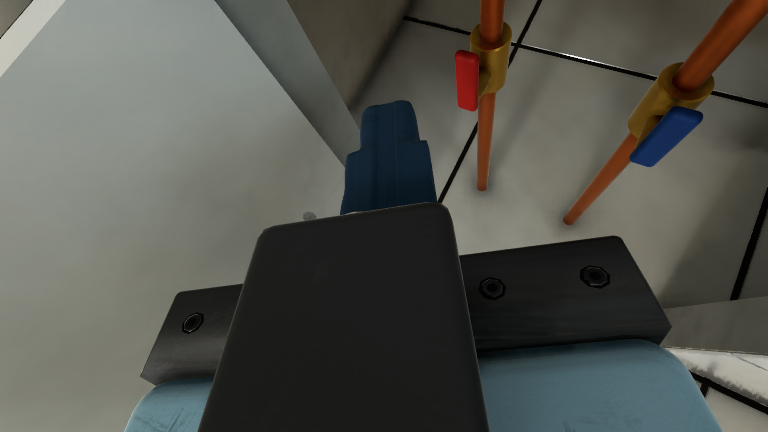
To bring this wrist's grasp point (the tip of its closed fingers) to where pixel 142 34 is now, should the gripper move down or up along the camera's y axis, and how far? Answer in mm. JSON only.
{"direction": "up", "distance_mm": 26}

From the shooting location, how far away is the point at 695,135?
1.444ft

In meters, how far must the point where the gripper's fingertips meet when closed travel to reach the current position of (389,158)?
0.039

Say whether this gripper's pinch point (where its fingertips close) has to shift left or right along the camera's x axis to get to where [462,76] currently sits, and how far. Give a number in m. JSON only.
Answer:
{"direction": "right", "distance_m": 0.043}

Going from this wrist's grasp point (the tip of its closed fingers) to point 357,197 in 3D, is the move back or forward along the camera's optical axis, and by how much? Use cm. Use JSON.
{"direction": "back", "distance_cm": 4.6}

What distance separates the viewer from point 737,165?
421 mm

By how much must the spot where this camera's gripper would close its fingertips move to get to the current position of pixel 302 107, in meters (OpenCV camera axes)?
(-0.056, -0.035, 0.084)

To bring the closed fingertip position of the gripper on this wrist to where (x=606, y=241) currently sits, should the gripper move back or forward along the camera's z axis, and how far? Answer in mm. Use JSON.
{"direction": "back", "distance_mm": 84}

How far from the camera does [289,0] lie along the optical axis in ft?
1.234

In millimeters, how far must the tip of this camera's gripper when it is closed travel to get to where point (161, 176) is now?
99

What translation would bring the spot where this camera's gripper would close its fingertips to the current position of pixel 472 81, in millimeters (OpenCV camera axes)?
(49, -46, 69)

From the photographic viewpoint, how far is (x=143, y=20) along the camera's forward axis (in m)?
0.123

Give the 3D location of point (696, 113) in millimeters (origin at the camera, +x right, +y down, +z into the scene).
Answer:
(144, -47, 171)

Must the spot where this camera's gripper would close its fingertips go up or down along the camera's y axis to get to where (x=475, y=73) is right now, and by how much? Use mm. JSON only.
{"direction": "up", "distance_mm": 48}

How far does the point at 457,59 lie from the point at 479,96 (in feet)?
0.141

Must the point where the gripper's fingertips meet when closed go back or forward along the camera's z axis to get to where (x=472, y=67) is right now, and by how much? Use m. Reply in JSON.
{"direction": "forward", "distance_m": 0.057}

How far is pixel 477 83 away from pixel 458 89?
0.55 inches

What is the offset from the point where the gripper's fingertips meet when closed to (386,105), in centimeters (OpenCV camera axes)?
(-0.3, -0.8, -1.2)

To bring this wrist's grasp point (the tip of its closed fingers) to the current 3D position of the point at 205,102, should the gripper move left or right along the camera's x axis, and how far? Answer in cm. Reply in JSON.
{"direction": "left", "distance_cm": 7.9}

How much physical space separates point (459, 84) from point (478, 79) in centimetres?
1.2
